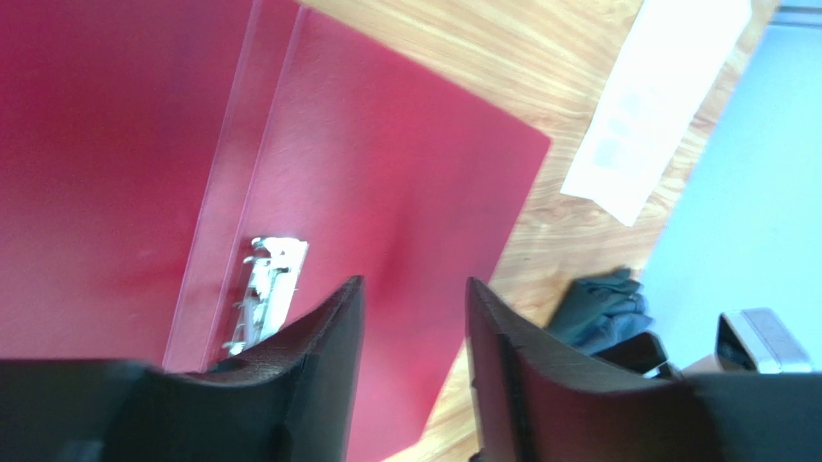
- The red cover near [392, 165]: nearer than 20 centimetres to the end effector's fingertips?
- yes
